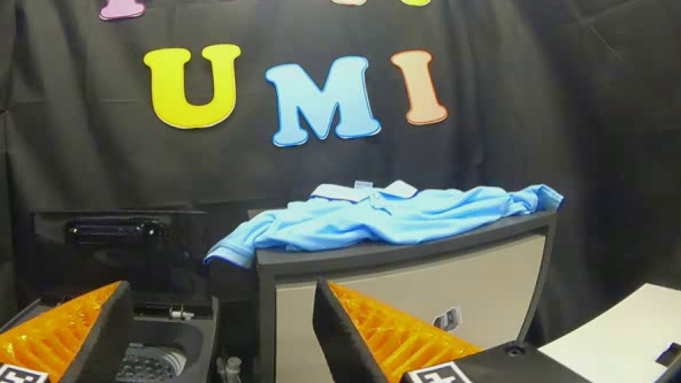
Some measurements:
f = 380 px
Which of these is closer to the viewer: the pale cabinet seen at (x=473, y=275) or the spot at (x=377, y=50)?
The pale cabinet seen at (x=473, y=275).
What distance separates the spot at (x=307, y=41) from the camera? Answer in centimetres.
Around 117.8 cm.
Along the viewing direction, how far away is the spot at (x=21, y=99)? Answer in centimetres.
Around 80.1 cm.
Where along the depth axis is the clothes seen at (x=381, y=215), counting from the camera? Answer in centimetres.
Around 42.6 cm.
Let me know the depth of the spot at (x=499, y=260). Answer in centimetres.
Around 44.3 cm.
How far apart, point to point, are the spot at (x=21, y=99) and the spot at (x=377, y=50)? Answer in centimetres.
Around 120.7 cm.
